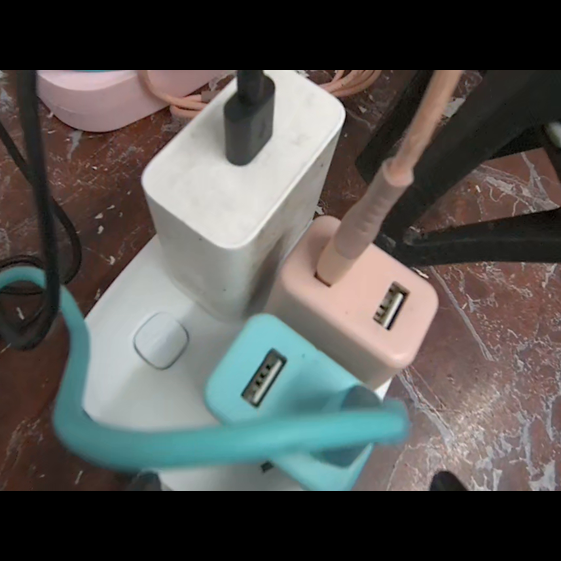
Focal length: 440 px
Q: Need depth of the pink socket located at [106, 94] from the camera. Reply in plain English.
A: 7.2 in from the camera.
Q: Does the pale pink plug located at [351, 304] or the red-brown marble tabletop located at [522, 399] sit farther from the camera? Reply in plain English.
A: The red-brown marble tabletop sits farther back.
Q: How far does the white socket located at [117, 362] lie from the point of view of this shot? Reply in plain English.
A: I'd estimate 5.8 in.
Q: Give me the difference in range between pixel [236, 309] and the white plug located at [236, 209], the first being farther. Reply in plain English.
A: Just about 1.4 in.
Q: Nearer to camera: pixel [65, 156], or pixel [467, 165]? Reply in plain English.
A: Pixel [467, 165] sits closer.
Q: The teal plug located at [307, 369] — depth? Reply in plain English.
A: Around 4.3 in.
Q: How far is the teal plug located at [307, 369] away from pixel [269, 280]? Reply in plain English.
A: Just about 1.8 in.
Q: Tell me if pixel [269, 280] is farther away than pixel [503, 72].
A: yes
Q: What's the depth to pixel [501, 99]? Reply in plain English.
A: Maybe 4.0 in.
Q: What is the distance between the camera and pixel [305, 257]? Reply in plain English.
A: 4.7 in.
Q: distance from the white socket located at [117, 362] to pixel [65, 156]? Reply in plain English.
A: About 4.1 in, straight-line.
